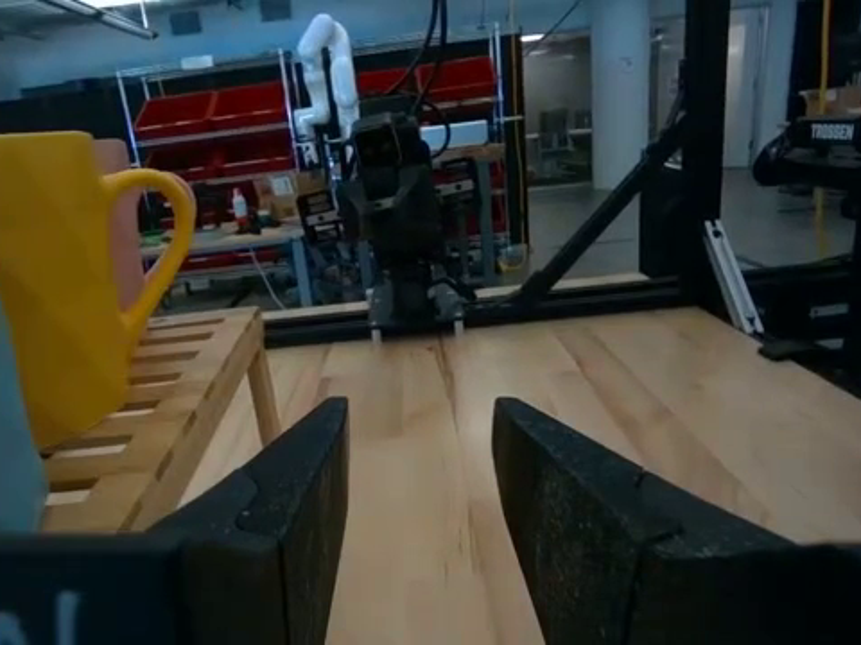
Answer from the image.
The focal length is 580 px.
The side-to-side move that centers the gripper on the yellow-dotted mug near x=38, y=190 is 4.4 inches to the left.
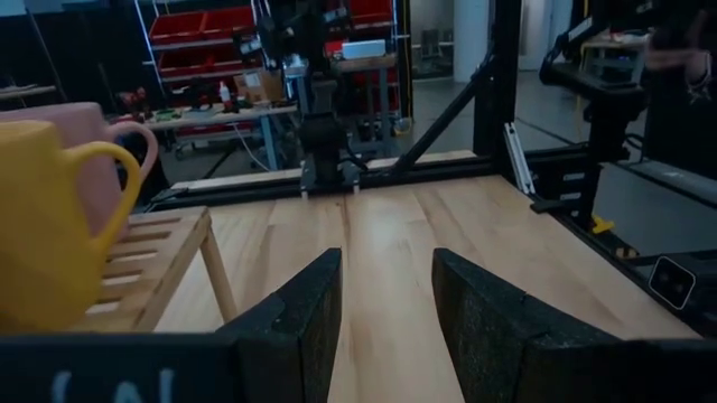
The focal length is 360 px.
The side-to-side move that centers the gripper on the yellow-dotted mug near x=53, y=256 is 6.4 inches to the left.
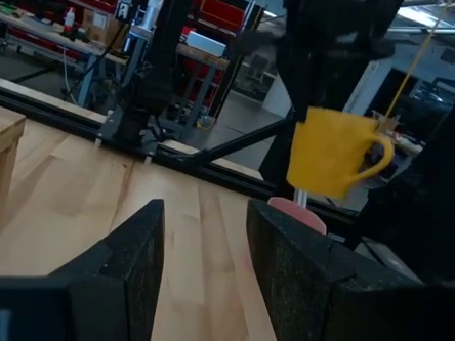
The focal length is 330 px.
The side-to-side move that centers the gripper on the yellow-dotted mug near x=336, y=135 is 6.6 inches to the right.
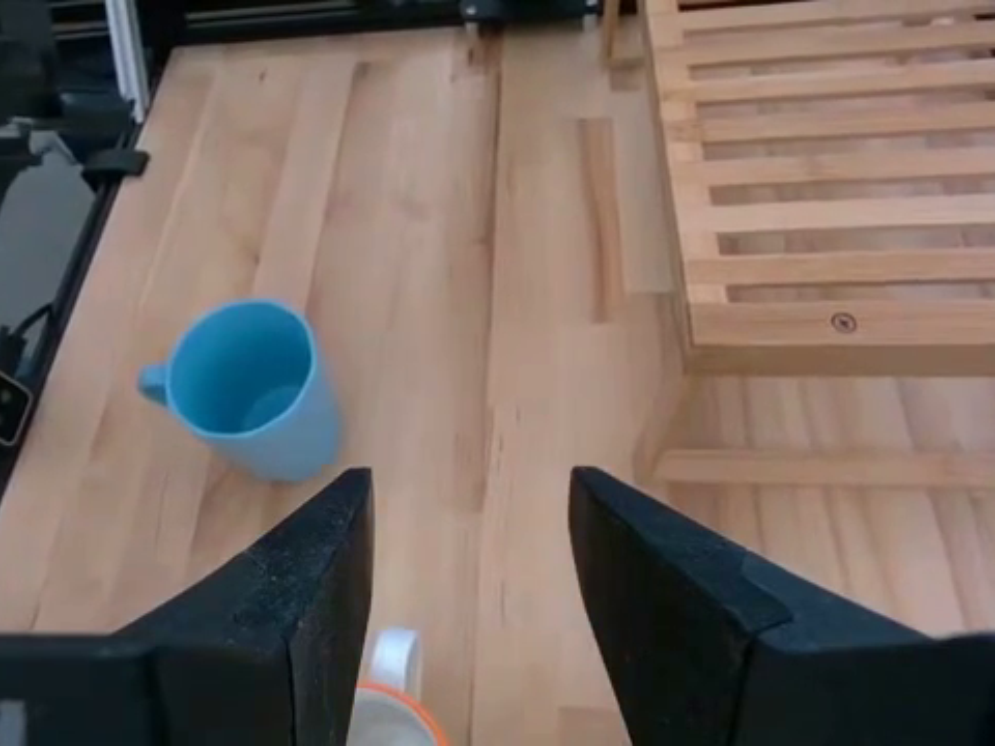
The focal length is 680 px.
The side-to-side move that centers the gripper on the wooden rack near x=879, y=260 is 6.9 inches to the right.
